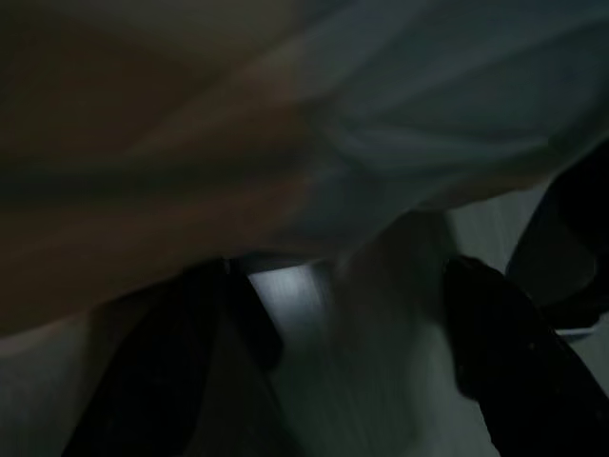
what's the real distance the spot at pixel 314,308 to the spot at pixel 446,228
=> It's about 0.229m.
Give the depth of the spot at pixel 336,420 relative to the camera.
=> Estimated at 0.508m.
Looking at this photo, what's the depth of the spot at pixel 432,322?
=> 0.559m, roughly.
